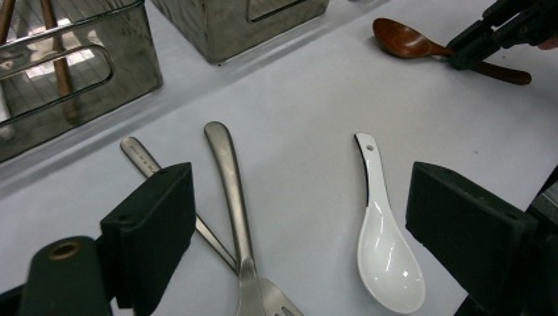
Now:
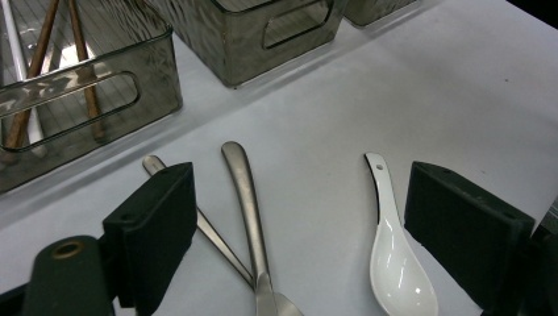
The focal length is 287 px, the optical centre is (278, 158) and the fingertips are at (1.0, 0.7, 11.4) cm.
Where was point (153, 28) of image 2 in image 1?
out of view
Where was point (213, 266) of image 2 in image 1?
[196, 252]
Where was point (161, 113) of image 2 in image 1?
[139, 92]
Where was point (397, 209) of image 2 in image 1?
[387, 192]
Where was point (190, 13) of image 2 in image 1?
out of view
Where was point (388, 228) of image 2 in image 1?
[378, 211]
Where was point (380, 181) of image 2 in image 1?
[370, 162]
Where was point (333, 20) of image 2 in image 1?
out of view
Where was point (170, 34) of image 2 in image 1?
[142, 3]
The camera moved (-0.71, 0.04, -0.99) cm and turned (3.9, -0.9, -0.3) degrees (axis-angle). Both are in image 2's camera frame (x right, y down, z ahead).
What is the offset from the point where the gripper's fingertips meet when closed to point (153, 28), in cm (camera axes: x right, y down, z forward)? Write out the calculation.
Match in image 1: out of view, so can't triangulate
Depth by eye ≈ 20.9 cm
Right of the camera ≈ -9.3 cm
Down from the camera ≈ -9.6 cm
Offset = (right, down, depth) − fingertips = (-9.3, -9.6, 20.9) − (1.0, 0.7, 11.4) = (-10.3, -10.3, 9.5) cm
If I closed now, would that point be between the fingertips? no
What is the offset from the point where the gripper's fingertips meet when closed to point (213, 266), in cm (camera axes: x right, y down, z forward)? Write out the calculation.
Match in image 1: (196, 252)
Lens distortion: small
With the camera's turn undone = (196, 252) rotated by (-3.9, 0.9, 0.3) degrees = (198, 273)
Parallax in x = 198 − 213 = -15 px
Pixels from centre = 198 − 278 = -80 px
Depth = (focal length × move right − pixels from centre × move ahead) / parallax = (287 × (-0.71) − (-80) × (-0.99)) / (-15) = (-203.77 − 79.2) / (-15) = -282.97 / (-15) = 18.9 cm
Right of the camera = (x − centre x) × depth / focal length = (213 − 278) × 18.9 / 287 = -4.3 cm
Down from the camera = (y − centre y) × depth / focal length = (266 − 158) × 18.9 / 287 = 7.1 cm
Offset = (right, down, depth) − fingertips = (-4.3, 7.1, 18.9) − (1.0, 0.7, 11.4) = (-5.3, 6.4, 7.5) cm
If I closed now, would that point be between the fingertips? no
